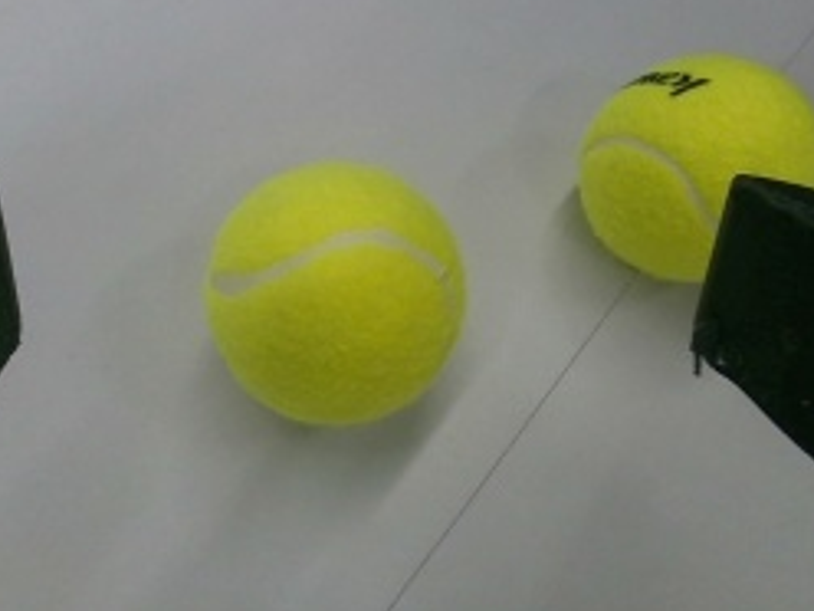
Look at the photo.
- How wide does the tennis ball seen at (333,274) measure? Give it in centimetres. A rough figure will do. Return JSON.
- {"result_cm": 6}
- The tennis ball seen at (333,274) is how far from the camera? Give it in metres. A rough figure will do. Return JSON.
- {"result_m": 0.15}
